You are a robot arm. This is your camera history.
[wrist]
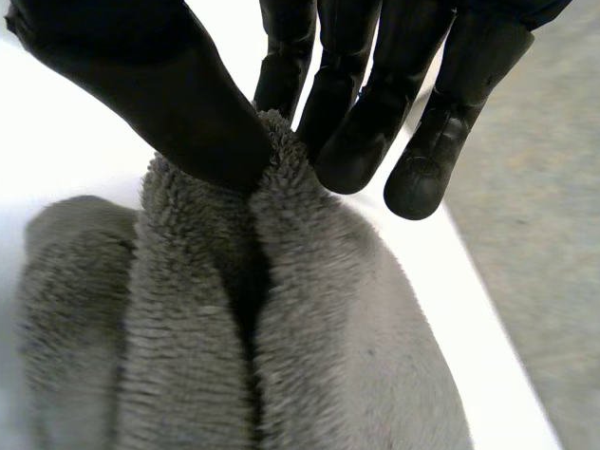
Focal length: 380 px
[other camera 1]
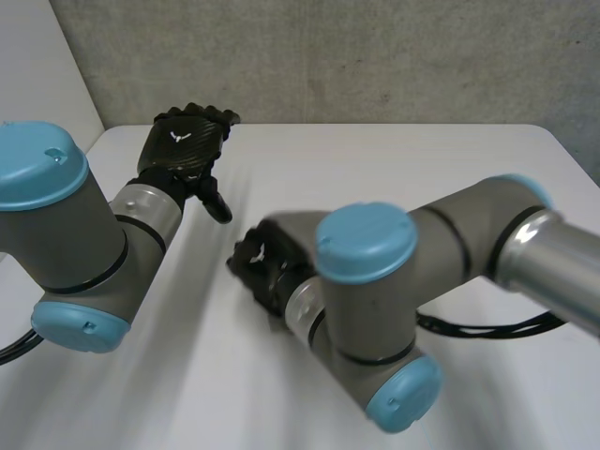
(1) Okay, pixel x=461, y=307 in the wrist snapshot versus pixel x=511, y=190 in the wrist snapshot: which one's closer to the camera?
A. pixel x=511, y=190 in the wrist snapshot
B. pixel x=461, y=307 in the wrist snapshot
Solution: B
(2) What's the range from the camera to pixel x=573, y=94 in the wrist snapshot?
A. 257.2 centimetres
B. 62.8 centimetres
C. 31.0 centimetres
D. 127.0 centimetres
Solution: B
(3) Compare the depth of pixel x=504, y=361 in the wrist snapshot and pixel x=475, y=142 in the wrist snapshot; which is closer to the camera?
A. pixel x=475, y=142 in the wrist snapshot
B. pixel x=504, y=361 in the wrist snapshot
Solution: B
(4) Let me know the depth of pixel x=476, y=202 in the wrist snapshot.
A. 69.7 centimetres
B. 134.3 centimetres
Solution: A
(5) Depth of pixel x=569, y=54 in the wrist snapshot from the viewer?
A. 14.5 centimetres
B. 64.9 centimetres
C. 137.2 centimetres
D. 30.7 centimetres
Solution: B
